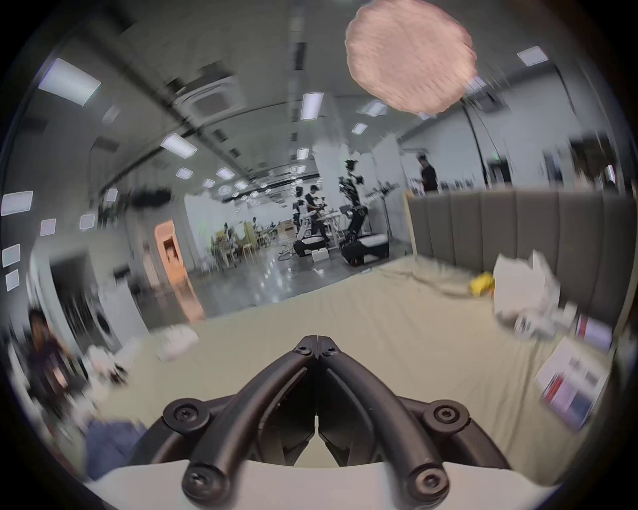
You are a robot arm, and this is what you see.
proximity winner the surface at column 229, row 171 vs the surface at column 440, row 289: surface at column 440, row 289
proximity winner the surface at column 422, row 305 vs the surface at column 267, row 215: surface at column 422, row 305
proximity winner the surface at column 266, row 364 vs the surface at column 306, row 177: surface at column 266, row 364
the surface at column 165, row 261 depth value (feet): 18
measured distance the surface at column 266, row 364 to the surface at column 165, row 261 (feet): 25
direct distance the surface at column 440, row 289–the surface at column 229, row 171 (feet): 25
